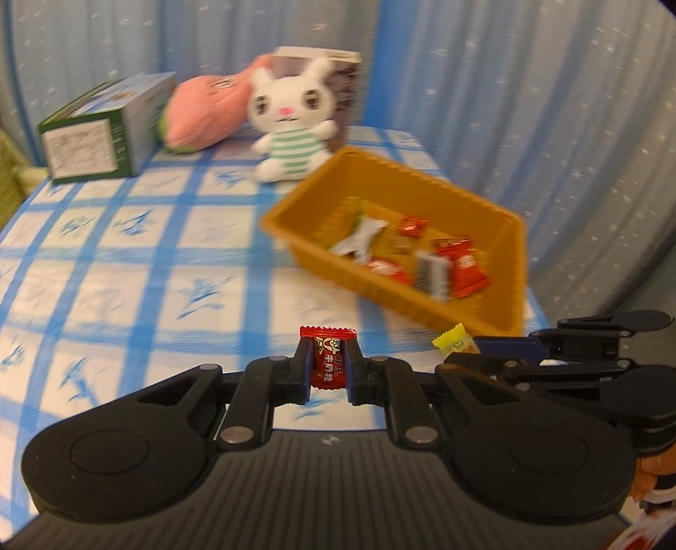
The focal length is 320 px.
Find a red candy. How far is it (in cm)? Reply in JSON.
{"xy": [329, 340], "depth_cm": 14.9}
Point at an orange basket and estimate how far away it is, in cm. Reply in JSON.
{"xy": [315, 216], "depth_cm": 38.2}
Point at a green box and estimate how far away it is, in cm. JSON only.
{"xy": [102, 136], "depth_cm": 37.5}
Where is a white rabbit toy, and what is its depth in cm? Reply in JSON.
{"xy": [292, 109], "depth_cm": 39.5}
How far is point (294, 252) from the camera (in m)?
0.329
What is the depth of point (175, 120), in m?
0.430
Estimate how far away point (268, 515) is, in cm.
3.9
